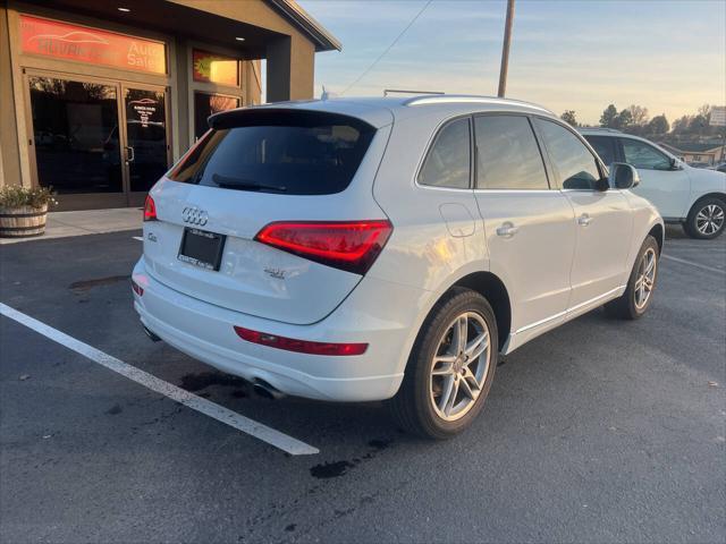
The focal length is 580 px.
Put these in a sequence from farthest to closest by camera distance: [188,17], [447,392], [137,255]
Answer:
[188,17], [137,255], [447,392]

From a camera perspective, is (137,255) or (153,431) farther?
(137,255)

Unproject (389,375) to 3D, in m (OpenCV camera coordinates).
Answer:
(0.13, 0.49, 2.75)

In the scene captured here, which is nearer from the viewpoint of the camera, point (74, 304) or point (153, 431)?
point (153, 431)

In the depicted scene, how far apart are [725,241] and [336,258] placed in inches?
435

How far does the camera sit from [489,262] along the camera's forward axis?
3164 millimetres

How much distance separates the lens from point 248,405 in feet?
11.8

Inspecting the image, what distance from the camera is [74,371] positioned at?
398 centimetres

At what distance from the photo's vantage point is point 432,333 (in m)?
2.91

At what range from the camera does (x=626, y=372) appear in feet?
14.1

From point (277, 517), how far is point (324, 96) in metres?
2.40

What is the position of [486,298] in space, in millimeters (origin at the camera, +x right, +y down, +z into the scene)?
(719, 156, 3404)

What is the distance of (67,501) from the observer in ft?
8.64

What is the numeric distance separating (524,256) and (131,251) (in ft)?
19.6

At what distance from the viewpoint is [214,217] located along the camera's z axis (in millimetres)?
2850

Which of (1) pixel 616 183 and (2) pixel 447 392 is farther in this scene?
(1) pixel 616 183

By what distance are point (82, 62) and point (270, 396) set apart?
10249mm

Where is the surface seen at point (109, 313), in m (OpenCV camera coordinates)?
(-2.26, 0.37, 5.19)

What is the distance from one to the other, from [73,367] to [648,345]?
4468mm

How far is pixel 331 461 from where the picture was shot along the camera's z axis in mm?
3012

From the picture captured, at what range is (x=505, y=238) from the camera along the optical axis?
329cm

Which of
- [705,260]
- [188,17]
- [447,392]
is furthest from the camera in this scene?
[188,17]

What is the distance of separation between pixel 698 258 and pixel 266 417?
26.6ft
